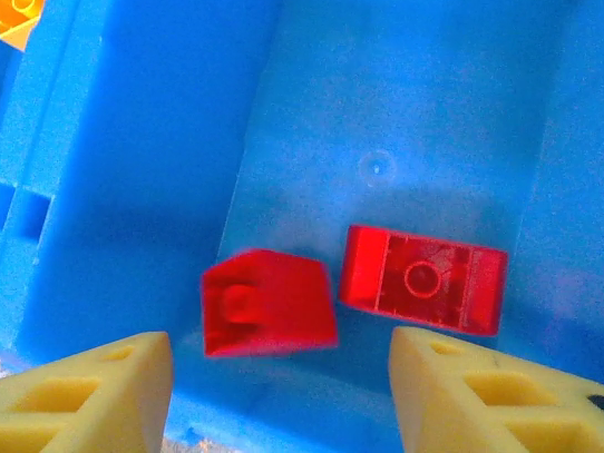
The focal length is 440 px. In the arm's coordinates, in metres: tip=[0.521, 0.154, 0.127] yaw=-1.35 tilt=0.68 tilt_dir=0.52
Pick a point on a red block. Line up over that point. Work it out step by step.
Red block: at (437, 283)
Spot straight below the gripper: (327, 316)
Offset right in the image ≈ 0.042 m
Offset up in the image ≈ 0.012 m
Image right, in the arm's axes = (cos(yaw), sin(yaw)) = (cos(-1.35), sin(-1.35)) = (0.219, -0.976)
Image up, in the arm's axes = (-sin(yaw), cos(yaw)) = (0.976, 0.219)
Move = offset right * image right + offset up * image up = 0.042 * (0.219, -0.976) + 0.012 * (0.976, 0.219) = (0.021, -0.038) m
Goal = tip + move = (0.521, 0.154) + (0.021, -0.038) = (0.542, 0.116) m
Length of the move = sqrt(0.021^2 + (-0.038)^2) = 0.043 m
Lined up already (within 0.02 m)? 0.043 >= 0.02, so no
